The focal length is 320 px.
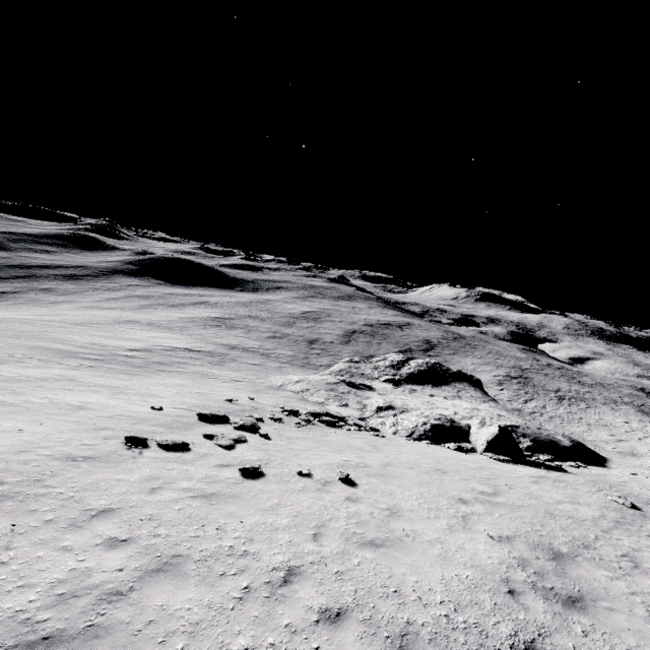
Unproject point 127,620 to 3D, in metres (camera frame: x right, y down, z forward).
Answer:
(-2.79, 4.17, 4.60)

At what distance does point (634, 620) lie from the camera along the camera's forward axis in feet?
21.0

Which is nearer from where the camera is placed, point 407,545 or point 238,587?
point 238,587

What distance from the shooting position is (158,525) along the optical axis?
6703 mm

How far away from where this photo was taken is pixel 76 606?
466cm

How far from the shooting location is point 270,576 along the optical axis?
19.2ft

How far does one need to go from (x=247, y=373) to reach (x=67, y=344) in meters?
15.9

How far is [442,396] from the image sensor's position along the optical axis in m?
36.2

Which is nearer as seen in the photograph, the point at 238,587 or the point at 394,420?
the point at 238,587

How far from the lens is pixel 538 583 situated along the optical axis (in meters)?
7.06

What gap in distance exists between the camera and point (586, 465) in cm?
2272

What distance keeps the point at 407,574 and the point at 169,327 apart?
180 feet

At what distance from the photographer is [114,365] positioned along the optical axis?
24625 mm

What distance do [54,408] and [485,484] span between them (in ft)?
56.7

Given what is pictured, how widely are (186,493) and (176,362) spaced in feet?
82.9

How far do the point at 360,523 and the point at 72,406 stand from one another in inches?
504

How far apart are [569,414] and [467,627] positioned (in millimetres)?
50894

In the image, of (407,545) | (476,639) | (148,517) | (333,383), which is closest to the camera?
(476,639)

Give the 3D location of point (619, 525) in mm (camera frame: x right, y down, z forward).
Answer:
(9471, 6461, 10469)

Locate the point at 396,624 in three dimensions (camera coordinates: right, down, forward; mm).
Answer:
(1184, 4947, 5375)

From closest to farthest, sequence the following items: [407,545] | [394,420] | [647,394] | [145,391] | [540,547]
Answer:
[407,545]
[540,547]
[145,391]
[394,420]
[647,394]

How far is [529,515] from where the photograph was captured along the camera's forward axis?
1034cm

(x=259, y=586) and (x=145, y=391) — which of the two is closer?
(x=259, y=586)
